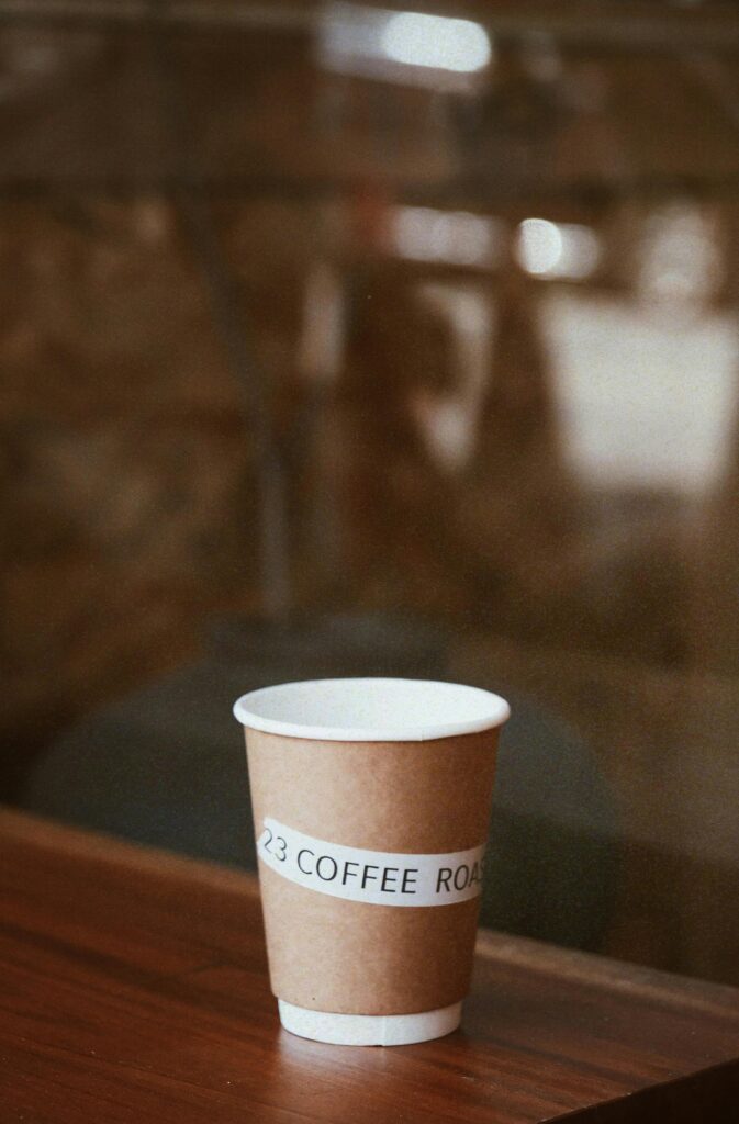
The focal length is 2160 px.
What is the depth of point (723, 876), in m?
0.820
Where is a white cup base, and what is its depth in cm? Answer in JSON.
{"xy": [369, 1026], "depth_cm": 69.0}
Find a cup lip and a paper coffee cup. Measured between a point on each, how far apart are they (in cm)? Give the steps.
Cup lip: at (385, 729), depth ≈ 71.3 cm
Paper coffee cup: at (372, 851), depth ≈ 68.4 cm
Offset across the image ≈ 3.7 cm
Depth offset = 71.3 - 68.4 = 2.9 cm
Total distance = sqrt(offset across the image^2 + depth offset^2) = sqrt(3.7^2 + 2.9^2) = 4.7 cm
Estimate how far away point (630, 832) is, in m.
0.842
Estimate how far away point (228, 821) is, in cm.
94.4
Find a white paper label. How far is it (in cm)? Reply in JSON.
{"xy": [371, 869], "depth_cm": 68.5}
